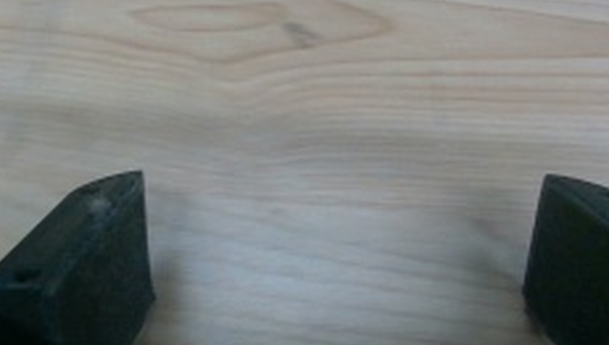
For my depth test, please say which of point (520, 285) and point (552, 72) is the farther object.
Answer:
Point (552, 72).
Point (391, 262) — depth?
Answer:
10.7 cm.
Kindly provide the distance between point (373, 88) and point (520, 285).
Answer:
5.1 cm.
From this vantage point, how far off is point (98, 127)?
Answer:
12.3 cm.
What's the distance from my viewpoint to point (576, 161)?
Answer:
11.8 cm.
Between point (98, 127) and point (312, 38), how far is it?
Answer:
5.2 cm.
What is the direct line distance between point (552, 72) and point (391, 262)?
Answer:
6.0 cm.
